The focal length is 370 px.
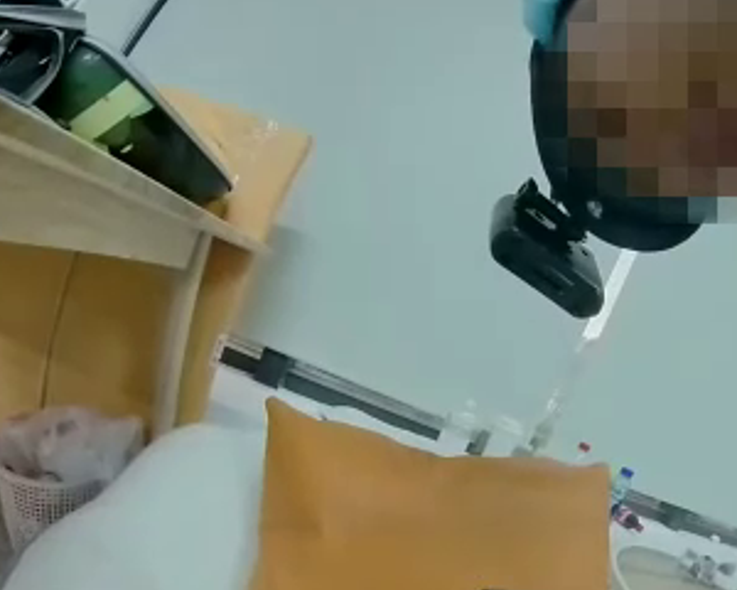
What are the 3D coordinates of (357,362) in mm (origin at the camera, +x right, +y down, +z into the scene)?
(-35, 189, 1070)

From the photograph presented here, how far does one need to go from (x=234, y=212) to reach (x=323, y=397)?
0.562 meters

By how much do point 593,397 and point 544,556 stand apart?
0.861m

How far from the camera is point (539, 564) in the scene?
13.07 inches

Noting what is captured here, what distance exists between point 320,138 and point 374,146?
0.493ft

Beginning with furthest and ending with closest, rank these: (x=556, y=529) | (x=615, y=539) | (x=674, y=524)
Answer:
(x=674, y=524), (x=615, y=539), (x=556, y=529)

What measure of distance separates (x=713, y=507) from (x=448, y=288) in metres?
1.543

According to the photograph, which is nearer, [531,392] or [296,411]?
[296,411]

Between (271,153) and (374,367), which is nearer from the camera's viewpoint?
(271,153)

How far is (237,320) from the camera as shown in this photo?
3.579 ft

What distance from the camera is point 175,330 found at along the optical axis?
2.343 ft

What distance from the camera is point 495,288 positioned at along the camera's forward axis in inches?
41.54

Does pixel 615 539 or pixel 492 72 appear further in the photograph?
pixel 492 72

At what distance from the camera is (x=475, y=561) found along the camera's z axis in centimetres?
32.5

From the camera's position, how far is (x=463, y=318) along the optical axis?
1.058 metres

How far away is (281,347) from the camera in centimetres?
108.3

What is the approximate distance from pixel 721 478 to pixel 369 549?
1.692m

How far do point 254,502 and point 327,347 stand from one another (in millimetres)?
666

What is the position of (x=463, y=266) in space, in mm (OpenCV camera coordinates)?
(263, -87, 1063)

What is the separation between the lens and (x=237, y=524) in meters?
0.393

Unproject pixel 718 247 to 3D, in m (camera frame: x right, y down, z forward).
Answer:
(1.234, -0.277, 1.022)

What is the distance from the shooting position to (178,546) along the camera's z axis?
0.350 metres

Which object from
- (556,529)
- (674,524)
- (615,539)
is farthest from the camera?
(674,524)
